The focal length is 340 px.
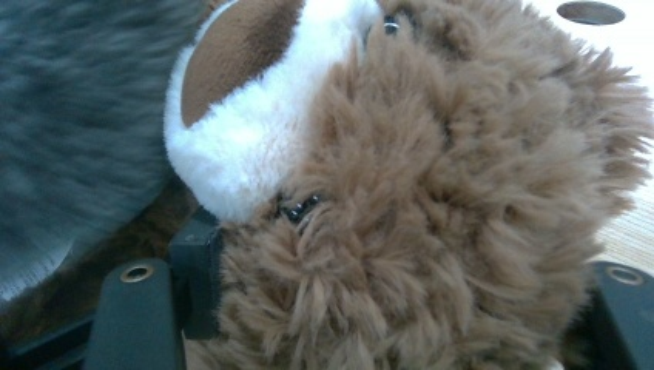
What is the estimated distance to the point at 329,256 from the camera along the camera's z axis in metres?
0.07

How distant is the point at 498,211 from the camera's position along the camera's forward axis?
0.07 m

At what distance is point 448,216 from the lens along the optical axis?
6.8 cm

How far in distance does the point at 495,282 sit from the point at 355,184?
0.03 metres

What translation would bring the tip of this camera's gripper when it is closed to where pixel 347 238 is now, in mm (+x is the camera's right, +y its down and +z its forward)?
(-4, 5, -42)

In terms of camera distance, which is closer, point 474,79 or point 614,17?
point 474,79

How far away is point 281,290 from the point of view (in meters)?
0.07

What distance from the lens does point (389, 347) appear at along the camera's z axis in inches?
2.58

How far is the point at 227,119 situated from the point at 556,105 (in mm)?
74

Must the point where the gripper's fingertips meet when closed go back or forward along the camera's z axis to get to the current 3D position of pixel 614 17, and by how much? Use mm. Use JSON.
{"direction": "forward", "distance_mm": 169}

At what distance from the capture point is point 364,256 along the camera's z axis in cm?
6.9

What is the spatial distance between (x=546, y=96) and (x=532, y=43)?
0.01 metres

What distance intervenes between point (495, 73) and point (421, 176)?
0.03m

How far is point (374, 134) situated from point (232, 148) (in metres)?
0.03

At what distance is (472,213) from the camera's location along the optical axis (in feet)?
0.22

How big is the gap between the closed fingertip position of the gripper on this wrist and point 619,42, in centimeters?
28.3

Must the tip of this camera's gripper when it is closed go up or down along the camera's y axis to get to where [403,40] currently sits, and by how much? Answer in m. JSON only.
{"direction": "up", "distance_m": 0.040}

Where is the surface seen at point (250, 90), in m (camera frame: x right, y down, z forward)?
(-0.018, -0.023, 0.081)

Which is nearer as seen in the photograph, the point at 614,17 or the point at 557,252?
the point at 557,252

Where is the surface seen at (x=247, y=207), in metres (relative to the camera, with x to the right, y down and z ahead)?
(-0.018, 0.005, 0.077)

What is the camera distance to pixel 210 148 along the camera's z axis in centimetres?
8.0

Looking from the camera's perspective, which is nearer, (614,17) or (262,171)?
(262,171)

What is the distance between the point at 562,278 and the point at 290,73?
0.07 m

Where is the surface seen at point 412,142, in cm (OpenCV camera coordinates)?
(1.8, -0.9, 7.1)

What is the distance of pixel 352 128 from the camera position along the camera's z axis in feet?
0.24
